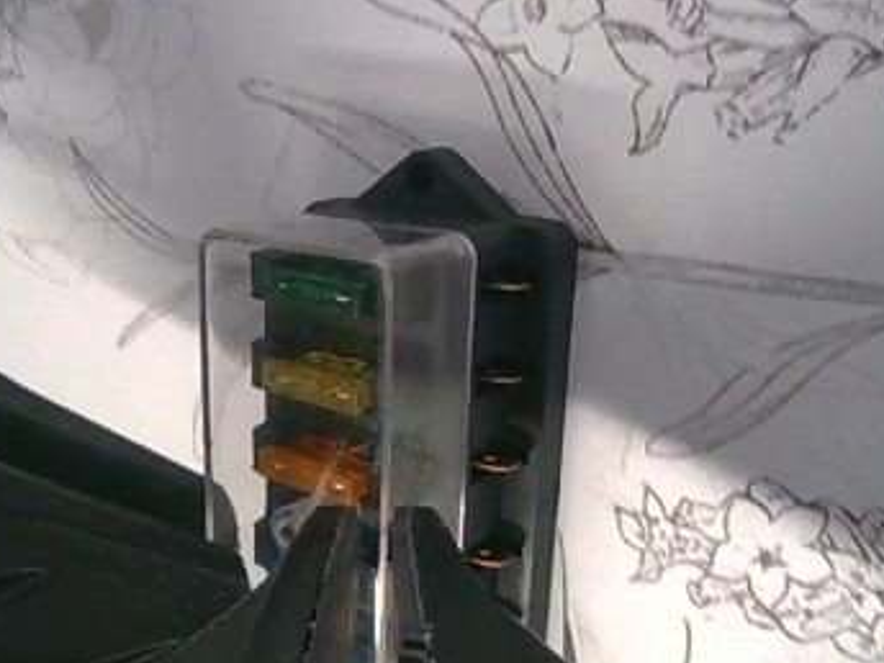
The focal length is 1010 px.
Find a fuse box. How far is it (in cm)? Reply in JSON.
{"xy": [386, 327], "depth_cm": 14.6}
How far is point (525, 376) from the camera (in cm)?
16.6
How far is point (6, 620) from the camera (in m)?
0.14
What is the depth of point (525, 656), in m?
0.09
